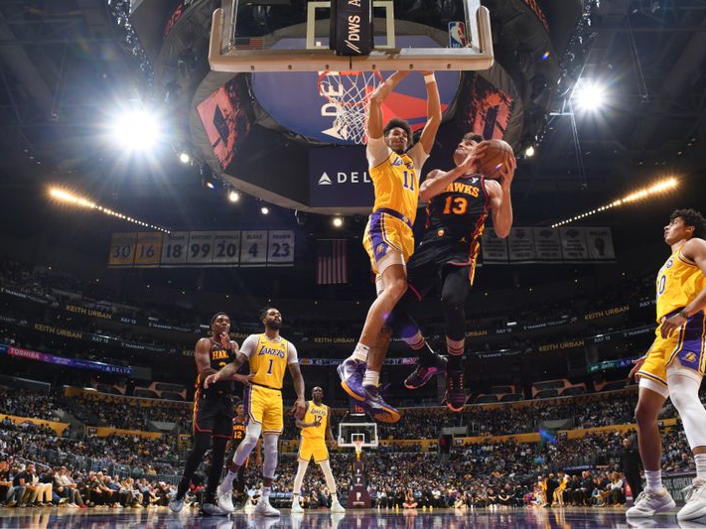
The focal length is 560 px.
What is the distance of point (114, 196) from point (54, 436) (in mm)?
10775

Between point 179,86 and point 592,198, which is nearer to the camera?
point 179,86

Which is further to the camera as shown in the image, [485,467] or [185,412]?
[185,412]

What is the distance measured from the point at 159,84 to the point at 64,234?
26188mm

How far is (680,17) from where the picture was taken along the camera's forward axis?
15456 millimetres

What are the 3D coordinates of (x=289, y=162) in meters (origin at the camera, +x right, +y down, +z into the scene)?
(-1.31, -2.11, 11.48)

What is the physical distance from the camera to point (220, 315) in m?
6.84

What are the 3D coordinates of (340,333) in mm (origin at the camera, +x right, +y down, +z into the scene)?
(-859, 4643, 37171)

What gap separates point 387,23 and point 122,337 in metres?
34.0

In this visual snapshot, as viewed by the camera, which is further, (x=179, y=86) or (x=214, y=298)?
(x=214, y=298)

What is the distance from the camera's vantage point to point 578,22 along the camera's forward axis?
9892 mm

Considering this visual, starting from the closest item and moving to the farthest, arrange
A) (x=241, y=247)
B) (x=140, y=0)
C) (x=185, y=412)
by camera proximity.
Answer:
(x=140, y=0) < (x=241, y=247) < (x=185, y=412)

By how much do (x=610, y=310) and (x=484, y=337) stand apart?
27.4 feet

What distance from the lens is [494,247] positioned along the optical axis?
79.9ft

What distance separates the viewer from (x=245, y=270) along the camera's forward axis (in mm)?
37601

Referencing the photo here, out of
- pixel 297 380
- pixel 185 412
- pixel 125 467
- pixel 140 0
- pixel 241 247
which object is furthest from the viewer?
pixel 185 412

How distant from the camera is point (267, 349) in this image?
277 inches

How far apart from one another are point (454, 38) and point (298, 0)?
3.83 m

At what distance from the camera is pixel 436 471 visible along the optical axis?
1118 inches

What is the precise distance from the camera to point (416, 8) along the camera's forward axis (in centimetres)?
890

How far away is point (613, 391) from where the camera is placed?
31.5 metres

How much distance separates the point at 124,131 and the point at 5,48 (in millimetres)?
4037

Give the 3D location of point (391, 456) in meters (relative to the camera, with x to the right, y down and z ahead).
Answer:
(2.15, 10.65, 30.90)
